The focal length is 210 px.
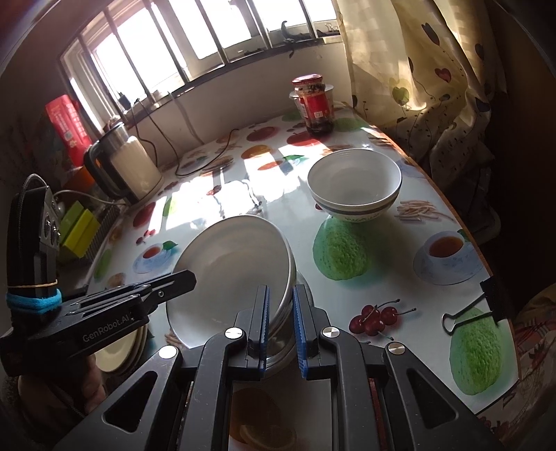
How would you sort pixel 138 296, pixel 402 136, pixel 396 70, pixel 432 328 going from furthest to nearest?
pixel 402 136, pixel 396 70, pixel 432 328, pixel 138 296

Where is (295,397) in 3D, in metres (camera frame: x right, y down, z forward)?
(0.016, 0.147, 0.155)

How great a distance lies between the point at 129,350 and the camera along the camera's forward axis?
208 millimetres

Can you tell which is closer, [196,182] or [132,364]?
[132,364]

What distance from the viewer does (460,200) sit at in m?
0.472

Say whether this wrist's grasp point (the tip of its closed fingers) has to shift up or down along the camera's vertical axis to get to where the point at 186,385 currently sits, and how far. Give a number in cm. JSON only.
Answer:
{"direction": "down", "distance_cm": 2.0}

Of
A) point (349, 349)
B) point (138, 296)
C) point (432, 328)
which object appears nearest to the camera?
point (349, 349)

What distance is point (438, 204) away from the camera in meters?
0.226

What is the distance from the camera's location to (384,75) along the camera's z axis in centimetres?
36.9

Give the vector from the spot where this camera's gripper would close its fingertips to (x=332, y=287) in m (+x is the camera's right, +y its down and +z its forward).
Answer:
(0.057, 0.017, 0.087)

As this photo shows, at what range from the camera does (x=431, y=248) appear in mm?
197

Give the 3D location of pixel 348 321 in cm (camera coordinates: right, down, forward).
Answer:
(6.8, 8.2, 18.8)

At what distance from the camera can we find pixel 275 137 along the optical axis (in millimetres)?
494

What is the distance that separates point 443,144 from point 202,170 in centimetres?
61.6

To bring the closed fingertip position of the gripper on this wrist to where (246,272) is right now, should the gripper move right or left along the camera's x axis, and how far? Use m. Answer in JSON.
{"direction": "left", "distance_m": 0.027}

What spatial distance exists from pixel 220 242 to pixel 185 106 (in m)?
0.620

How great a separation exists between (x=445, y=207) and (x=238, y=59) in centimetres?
64.7

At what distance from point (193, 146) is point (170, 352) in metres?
0.742

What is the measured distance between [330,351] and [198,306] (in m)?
0.129

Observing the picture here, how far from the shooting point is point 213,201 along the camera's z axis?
1.284 feet

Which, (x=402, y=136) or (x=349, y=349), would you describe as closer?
(x=349, y=349)

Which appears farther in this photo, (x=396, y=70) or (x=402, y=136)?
(x=402, y=136)

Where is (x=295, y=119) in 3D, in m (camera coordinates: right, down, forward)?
(0.052, -0.331, 0.543)

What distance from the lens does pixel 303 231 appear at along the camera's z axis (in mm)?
276

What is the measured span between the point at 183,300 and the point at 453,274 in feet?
0.883

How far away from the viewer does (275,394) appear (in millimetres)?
161

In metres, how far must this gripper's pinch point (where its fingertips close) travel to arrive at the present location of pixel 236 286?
0.058
